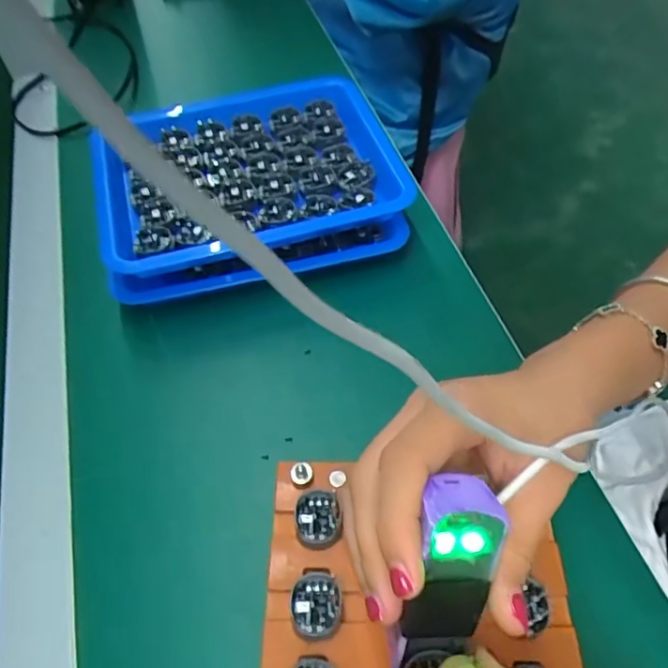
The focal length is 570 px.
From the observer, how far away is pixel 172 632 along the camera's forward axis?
0.954ft

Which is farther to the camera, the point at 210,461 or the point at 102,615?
the point at 210,461

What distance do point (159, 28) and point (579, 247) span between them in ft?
3.682

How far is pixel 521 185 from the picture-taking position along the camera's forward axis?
143.9 cm

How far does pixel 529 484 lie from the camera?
20.1 centimetres

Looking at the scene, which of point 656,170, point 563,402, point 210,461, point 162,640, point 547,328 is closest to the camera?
point 563,402

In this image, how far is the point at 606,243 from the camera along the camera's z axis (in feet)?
4.886

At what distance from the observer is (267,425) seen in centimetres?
36.0

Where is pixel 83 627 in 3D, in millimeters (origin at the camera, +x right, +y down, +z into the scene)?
(-127, 149, 292)

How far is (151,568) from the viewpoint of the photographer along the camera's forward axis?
1.023ft

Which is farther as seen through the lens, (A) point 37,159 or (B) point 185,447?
(A) point 37,159

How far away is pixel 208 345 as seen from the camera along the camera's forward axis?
39.4cm

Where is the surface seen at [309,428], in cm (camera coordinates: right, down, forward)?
(-1.6, 5.9, 35.9)

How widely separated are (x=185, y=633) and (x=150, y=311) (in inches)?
8.17

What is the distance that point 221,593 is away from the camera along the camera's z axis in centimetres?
30.2

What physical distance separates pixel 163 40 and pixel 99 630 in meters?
0.808

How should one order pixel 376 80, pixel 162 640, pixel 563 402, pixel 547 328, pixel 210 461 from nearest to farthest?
pixel 563 402 < pixel 162 640 < pixel 210 461 < pixel 376 80 < pixel 547 328

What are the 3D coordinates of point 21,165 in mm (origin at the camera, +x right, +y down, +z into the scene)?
(-282, -152, 518)

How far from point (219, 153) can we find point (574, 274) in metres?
1.232

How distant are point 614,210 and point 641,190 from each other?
95 mm

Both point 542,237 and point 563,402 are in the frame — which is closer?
point 563,402

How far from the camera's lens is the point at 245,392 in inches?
14.88

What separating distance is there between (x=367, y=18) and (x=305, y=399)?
47.0cm
